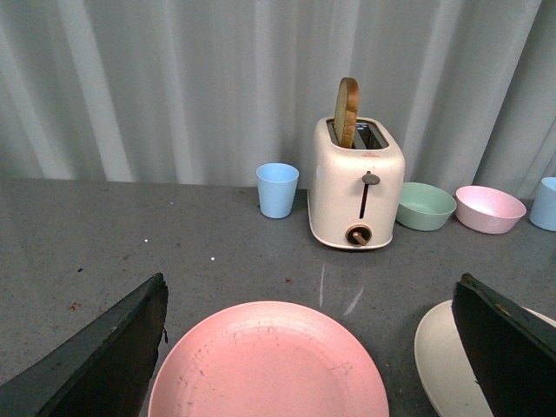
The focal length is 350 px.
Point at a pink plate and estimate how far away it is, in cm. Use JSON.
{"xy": [261, 358], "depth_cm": 39.5}
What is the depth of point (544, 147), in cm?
67.4
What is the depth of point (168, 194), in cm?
72.7
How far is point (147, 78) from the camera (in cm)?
66.2
